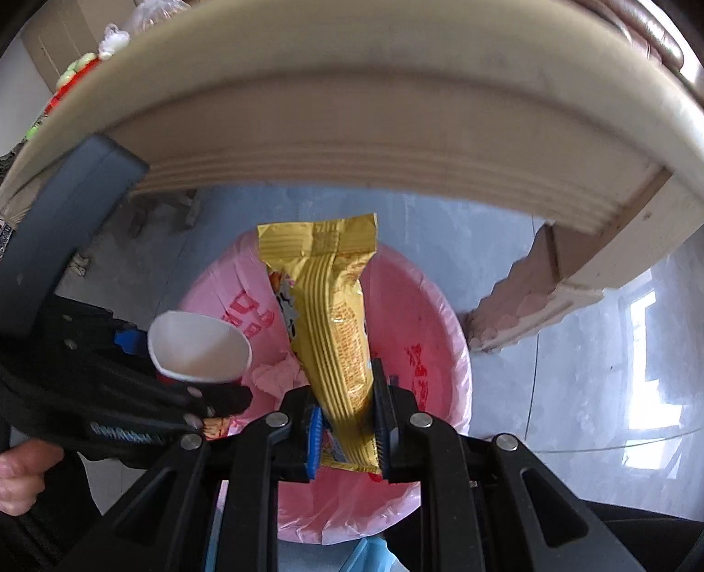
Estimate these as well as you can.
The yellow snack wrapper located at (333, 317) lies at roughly 8cm from the camera.
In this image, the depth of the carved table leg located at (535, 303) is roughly 23cm.
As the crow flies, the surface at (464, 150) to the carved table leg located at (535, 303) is 20cm.
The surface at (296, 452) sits 7cm from the camera.
